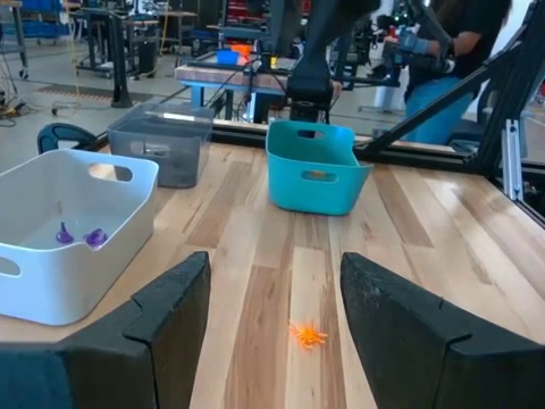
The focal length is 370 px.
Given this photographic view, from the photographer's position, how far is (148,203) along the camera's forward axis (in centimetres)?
38.9

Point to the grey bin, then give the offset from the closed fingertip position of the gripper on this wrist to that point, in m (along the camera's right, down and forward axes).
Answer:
(158, 143), offset (-0.164, -0.106, 0.401)

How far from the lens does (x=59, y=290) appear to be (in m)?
0.274

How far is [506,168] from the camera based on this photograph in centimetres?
67.9

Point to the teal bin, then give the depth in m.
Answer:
(312, 170), 0.486 m

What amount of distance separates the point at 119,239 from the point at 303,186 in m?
0.252

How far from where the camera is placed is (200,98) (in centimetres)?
176.0

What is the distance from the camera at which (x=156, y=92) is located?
4.472 meters

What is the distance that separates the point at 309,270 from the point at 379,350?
1.070ft

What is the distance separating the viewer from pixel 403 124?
2.376ft

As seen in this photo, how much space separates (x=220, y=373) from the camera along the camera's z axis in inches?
10.89

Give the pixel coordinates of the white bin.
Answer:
[39,245]

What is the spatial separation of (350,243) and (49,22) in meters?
6.065

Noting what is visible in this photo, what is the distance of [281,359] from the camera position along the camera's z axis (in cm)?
29.5

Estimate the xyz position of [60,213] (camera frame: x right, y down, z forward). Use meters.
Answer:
(-0.262, 0.010, 0.434)

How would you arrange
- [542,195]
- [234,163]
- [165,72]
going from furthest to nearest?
[165,72]
[542,195]
[234,163]

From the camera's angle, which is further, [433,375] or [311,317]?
[311,317]

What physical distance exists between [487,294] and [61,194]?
501 millimetres

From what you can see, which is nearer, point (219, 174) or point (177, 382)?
point (177, 382)

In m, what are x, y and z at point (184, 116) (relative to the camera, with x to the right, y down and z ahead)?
(-0.161, -0.160, 0.660)
